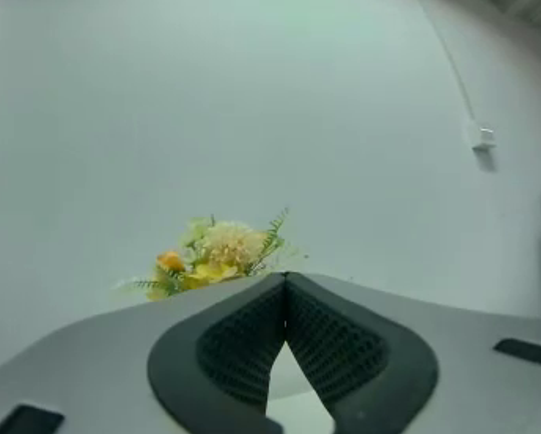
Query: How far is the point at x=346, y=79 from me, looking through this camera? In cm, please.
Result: Maybe 54.8 centimetres.
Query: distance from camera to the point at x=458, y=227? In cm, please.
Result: Its depth is about 54.8 centimetres.
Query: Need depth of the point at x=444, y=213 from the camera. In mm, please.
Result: That's 546 millimetres.
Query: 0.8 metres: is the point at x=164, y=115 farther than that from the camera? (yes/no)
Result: No
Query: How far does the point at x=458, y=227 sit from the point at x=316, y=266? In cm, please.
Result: Roughly 41.7 centimetres.
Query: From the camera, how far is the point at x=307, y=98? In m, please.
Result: Looks like 0.529 metres.
